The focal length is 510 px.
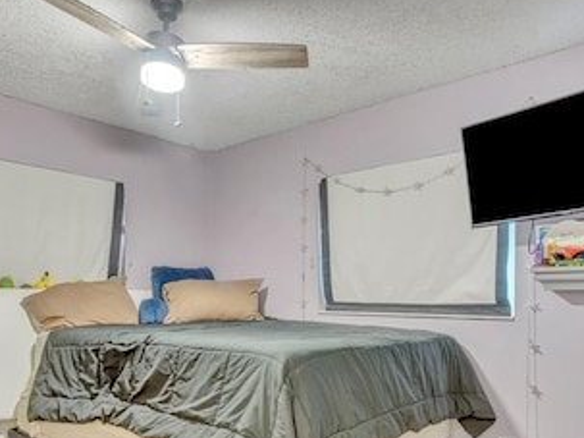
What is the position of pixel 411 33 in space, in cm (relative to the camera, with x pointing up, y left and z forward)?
(89, -59, 266)

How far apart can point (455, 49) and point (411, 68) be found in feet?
0.94

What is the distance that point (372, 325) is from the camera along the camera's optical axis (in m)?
3.32

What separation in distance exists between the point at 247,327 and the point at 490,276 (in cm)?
146

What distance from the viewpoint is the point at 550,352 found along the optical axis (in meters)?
2.58

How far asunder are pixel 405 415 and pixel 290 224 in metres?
1.97

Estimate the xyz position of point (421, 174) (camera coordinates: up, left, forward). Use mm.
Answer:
(252, -800, 3201)

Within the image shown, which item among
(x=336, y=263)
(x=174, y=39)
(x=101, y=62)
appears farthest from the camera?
(x=336, y=263)

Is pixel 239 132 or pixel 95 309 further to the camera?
pixel 239 132

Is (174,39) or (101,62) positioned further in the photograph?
(101,62)

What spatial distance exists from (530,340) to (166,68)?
2.25 meters

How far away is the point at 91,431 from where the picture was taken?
2.31 metres

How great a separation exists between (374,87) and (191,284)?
174 cm

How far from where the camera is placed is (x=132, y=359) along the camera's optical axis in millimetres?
2294

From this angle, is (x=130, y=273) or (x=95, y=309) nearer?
(x=95, y=309)

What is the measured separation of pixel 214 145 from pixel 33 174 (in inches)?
58.8

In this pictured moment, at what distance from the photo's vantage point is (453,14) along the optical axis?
249cm

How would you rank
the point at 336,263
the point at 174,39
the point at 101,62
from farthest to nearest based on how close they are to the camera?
the point at 336,263 → the point at 101,62 → the point at 174,39

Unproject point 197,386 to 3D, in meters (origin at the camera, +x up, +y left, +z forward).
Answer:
(-0.68, 0.38, 1.96)

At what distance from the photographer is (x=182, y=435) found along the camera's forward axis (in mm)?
1884

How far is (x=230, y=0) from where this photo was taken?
2.37 meters

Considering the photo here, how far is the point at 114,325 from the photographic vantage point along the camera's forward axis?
3098mm

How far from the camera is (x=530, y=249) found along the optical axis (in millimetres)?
2707
